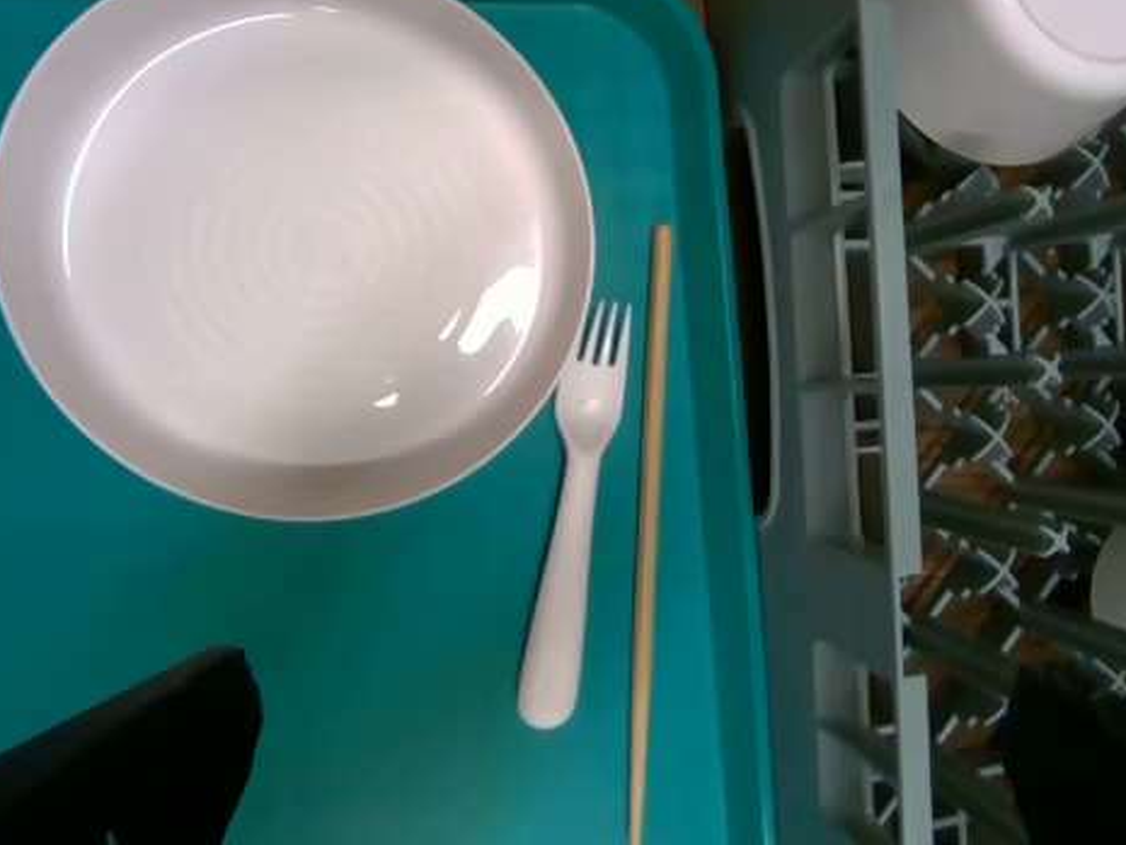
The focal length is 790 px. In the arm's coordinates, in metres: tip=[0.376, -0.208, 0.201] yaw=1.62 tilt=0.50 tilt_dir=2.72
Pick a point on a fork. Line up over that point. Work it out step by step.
Fork: pixel (592, 388)
Going straight down, the gripper lands at: (497, 495)
Offset right in the picture ≈ 0.034 m
Offset up in the picture ≈ 0.039 m
Picture right, in the arm's axes = (cos(yaw), sin(yaw)) = (cos(1.62), sin(1.62)) = (-0.049, 0.999)
Picture up, in the arm's axes = (-sin(yaw), cos(yaw)) = (-0.999, -0.049)
Move = offset right × picture right + offset up × picture up = 0.034 × (-0.049, 0.999) + 0.039 × (-0.999, -0.049) = (-0.041, 0.032) m
New position = tip + move = (0.376, -0.208) + (-0.041, 0.032) = (0.335, -0.176) m
Distance to move = √((-0.041)² + 0.032²) = 0.052 m
Lined up already (within 0.02 m)? 0.052 ≥ 0.02, so no
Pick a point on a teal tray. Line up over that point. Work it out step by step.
Teal tray: pixel (47, 577)
Going straight down, the gripper lands at: (497, 495)
Offset right in the picture ≈ -0.147 m
Offset up in the picture ≈ -0.027 m
Picture right, in the arm's axes = (cos(yaw), sin(yaw)) = (cos(1.62), sin(1.62)) = (-0.049, 0.999)
Picture up, in the arm's axes = (-sin(yaw), cos(yaw)) = (-0.999, -0.049)
Move = offset right × picture right + offset up × picture up = -0.147 × (-0.049, 0.999) + (-0.027) × (-0.999, -0.049) = (0.034, -0.146) m
New position = tip + move = (0.376, -0.208) + (0.034, -0.146) = (0.410, -0.354) m
Distance to move = √(0.034² + (-0.146)²) = 0.150 m
Lined up already (within 0.02 m)? 0.150 ≥ 0.02, so no
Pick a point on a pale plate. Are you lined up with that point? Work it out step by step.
Pale plate: pixel (289, 223)
Going straight down, the gripper lands at: (497, 495)
Offset right in the picture ≈ -0.072 m
Offset up in the picture ≈ 0.095 m
Picture right, in the arm's axes = (cos(yaw), sin(yaw)) = (cos(1.62), sin(1.62)) = (-0.049, 0.999)
Picture up, in the arm's axes = (-sin(yaw), cos(yaw)) = (-0.999, -0.049)
Move = offset right × picture right + offset up × picture up = -0.072 × (-0.049, 0.999) + 0.095 × (-0.999, -0.049) = (-0.091, -0.077) m
New position = tip + move = (0.376, -0.208) + (-0.091, -0.077) = (0.285, -0.285) m
Distance to move = √((-0.091)² + (-0.077)²) = 0.119 m
Lined up (within 0.02 m)? 0.119 ≥ 0.02, so no
